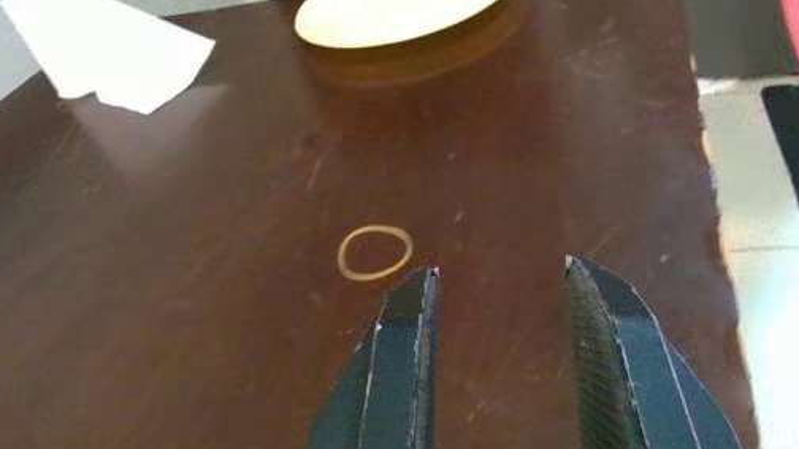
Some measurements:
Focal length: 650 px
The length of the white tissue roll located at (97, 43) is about 18.6 cm.
